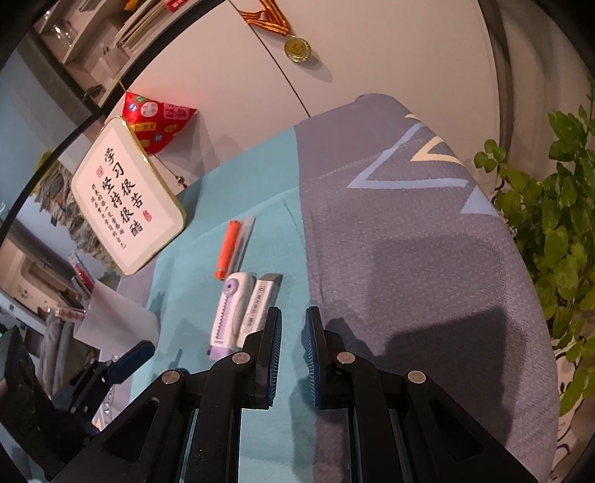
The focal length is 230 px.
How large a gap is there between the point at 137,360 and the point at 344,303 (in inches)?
7.14

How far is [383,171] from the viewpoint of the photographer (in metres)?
0.196

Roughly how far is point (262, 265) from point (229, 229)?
68 millimetres

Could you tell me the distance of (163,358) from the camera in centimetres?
19.7

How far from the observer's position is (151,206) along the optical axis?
30.7 centimetres

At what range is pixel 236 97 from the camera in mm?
461

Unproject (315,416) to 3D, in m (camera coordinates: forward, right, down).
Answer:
(0.108, 0.011, 0.103)

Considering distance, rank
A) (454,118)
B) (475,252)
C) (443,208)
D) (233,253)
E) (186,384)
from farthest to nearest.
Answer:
1. (454,118)
2. (233,253)
3. (443,208)
4. (475,252)
5. (186,384)

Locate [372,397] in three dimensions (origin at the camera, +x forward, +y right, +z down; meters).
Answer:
(0.055, 0.023, 0.046)

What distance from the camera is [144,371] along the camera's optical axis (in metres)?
0.198

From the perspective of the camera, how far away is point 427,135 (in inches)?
7.69

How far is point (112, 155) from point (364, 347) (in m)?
0.425

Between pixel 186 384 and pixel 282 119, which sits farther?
pixel 282 119

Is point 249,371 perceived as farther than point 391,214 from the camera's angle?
No

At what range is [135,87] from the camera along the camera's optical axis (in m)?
0.390

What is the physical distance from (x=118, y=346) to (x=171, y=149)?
0.566 m

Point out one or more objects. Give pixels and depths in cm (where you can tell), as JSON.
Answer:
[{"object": "red pouch", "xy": [158, 125], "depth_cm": 41.9}, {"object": "orange marker", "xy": [229, 249], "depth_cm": 22.9}, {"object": "eraser", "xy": [259, 305], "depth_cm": 16.6}, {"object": "leafy plant", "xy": [552, 230]}, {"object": "grey cloth", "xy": [409, 241], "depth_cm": 14.7}]

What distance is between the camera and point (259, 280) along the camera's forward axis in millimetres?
180
